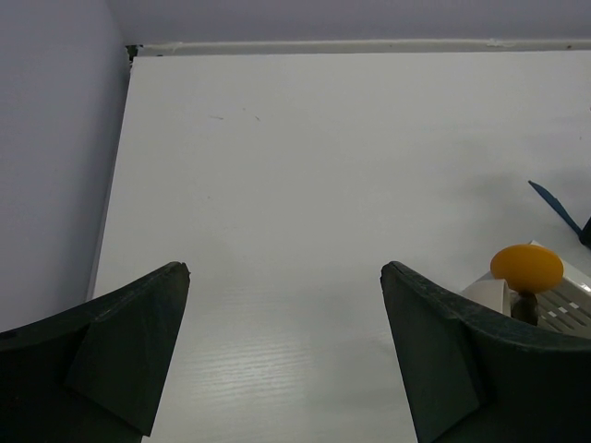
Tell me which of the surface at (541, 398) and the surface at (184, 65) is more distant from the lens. The surface at (184, 65)
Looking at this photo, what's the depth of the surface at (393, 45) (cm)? About 62.0 cm
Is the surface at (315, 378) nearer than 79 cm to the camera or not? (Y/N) Y
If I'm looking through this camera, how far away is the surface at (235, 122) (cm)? About 49.7 cm
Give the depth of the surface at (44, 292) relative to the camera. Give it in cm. About 35.0 cm
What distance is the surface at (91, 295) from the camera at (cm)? About 37.6 cm
